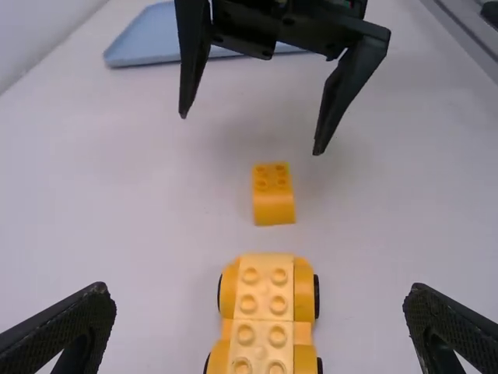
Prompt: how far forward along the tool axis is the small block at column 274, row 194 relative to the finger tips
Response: 0.14 m.

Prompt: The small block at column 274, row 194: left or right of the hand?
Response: Right.

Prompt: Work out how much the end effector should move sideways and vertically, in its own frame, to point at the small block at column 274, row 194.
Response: 0.01 m right; 0.03 m down.

